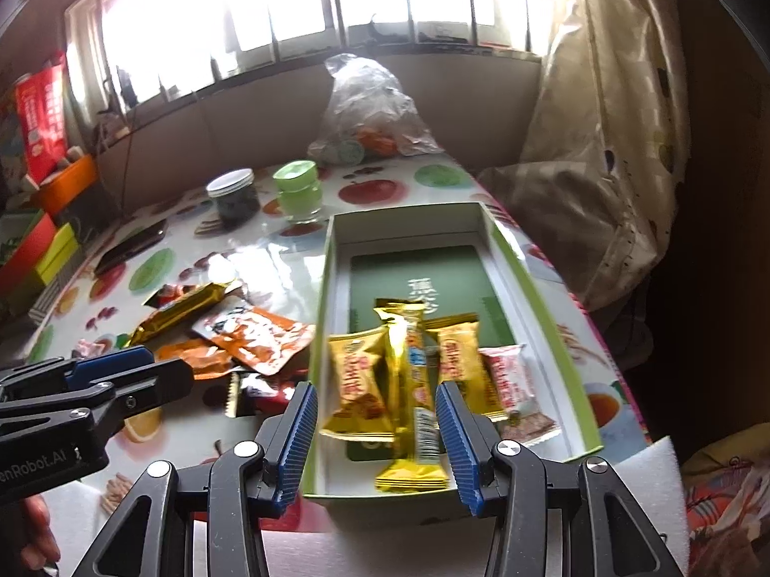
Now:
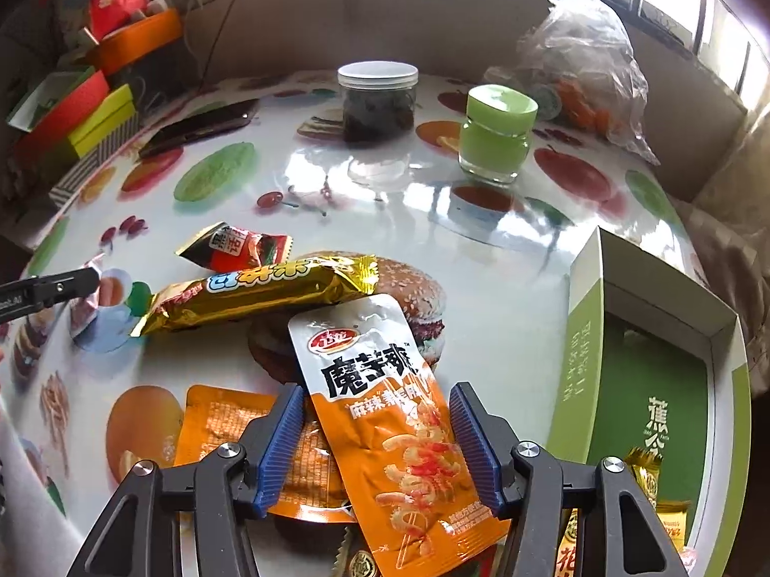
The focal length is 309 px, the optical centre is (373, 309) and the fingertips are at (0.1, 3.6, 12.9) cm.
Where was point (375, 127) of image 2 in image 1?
[237, 216]
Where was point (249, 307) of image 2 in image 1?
[181, 314]
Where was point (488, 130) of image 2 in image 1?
[290, 192]
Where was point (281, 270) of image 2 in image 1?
[193, 291]
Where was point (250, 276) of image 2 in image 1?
[179, 299]
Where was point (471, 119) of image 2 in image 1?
[282, 190]
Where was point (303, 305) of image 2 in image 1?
[205, 306]
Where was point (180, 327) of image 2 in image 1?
[151, 336]
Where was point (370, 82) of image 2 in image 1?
[225, 189]
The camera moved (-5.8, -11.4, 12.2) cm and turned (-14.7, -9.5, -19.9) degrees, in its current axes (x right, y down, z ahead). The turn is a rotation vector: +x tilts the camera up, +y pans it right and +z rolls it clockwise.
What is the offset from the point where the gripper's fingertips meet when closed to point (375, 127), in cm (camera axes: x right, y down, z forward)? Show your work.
Match in image 1: (237, 216)
Lens distortion: too large to triangulate
Estimated depth ≈ 23.5 cm
Right of the camera ≈ 0.1 cm
Down from the camera ≈ -15.8 cm
From the fingertips = (right, down, depth) - fingertips = (0.1, -15.8, 23.5) - (0.1, 3.6, 12.9) = (0.0, -19.4, 10.6) cm
Would the fingertips close on that exact spot? no
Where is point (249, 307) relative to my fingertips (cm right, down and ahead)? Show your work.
Match in image 1: (181, 314)
Lens distortion: too large to triangulate
Estimated depth ≈ 13.7 cm
Right of the camera ≈ -5.9 cm
Down from the camera ≈ -0.1 cm
From the fingertips = (right, down, depth) - fingertips = (-5.9, -0.1, 13.7) - (0.1, 3.6, 12.9) = (-6.0, -3.7, 0.8) cm
Would the fingertips close on that exact spot? no
